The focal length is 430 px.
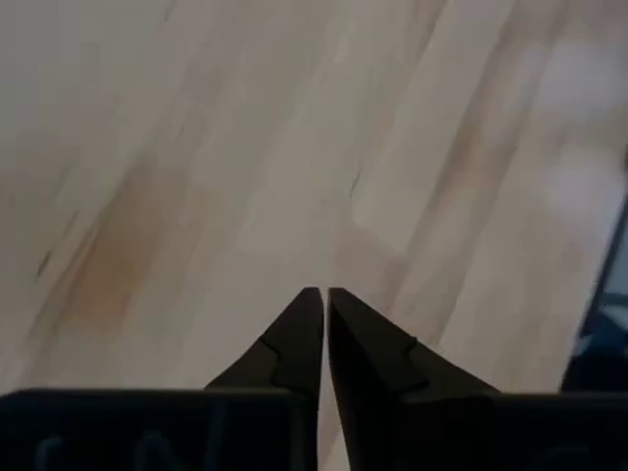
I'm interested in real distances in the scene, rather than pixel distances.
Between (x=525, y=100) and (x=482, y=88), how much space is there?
4.3 cm

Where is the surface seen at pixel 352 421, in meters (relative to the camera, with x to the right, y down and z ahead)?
(0.008, 0.037, 0.084)

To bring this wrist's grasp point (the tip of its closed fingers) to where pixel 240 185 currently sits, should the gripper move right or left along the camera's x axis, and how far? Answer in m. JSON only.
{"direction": "left", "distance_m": 0.033}

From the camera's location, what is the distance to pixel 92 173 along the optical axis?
0.135 metres

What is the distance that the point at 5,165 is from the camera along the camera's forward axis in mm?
122

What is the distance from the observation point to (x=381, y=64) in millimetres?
199

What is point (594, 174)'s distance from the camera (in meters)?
0.322

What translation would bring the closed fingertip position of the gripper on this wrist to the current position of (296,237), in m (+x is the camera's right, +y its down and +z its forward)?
(-0.012, -0.019, 0.072)

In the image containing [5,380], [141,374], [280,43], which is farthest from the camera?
[280,43]

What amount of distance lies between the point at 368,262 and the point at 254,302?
0.062 meters

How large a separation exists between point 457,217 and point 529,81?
0.103 meters

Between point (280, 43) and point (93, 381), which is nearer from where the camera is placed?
point (93, 381)

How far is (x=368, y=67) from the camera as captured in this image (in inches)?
7.70

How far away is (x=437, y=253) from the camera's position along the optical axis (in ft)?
0.764

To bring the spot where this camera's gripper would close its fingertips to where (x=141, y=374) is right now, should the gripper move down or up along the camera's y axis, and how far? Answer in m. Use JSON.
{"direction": "down", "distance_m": 0.030}

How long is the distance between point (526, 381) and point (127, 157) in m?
0.290

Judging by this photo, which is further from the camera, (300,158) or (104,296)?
(300,158)

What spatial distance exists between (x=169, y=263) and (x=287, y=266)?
0.164 ft

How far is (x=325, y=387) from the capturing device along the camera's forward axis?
197mm

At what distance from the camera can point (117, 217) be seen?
140mm

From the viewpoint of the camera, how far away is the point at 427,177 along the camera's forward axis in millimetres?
223

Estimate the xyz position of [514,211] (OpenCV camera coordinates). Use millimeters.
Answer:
(125, -15, 270)

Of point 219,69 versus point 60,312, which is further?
point 219,69

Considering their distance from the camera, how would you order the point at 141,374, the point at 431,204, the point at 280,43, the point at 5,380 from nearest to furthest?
the point at 5,380 → the point at 141,374 → the point at 280,43 → the point at 431,204

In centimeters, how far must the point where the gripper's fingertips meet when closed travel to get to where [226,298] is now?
6.9

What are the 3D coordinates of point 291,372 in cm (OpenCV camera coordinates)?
(-0.4, 2.1, 6.3)

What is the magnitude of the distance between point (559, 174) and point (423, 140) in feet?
0.441
